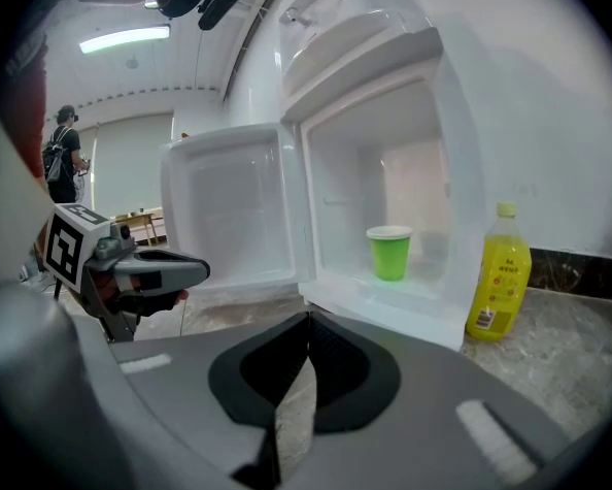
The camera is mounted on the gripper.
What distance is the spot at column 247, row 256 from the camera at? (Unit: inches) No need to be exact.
13 in
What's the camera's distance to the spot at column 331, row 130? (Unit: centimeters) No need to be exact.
26 cm
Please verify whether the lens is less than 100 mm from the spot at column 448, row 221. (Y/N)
N
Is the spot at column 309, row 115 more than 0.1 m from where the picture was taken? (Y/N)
Y
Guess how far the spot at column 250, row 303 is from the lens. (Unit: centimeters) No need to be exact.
35 cm
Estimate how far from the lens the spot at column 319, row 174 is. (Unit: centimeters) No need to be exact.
29 cm
